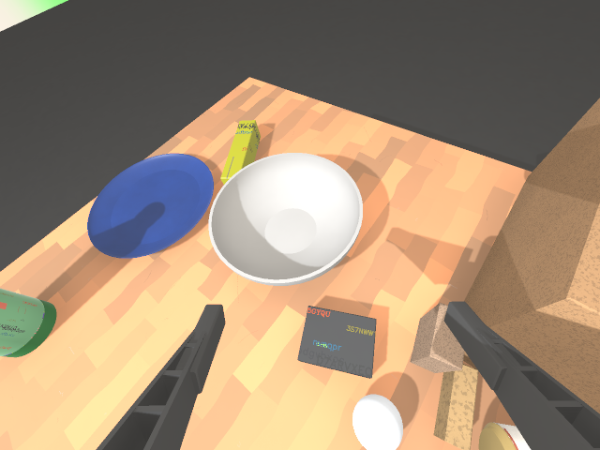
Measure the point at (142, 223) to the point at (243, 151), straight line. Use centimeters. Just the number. 17.0
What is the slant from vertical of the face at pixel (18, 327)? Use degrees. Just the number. 0
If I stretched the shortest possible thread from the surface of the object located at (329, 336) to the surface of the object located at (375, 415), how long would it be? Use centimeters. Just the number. 1.1
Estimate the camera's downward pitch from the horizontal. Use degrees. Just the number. 58
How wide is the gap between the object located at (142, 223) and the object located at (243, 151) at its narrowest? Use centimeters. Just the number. 1.7
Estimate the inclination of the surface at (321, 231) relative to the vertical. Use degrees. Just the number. 68
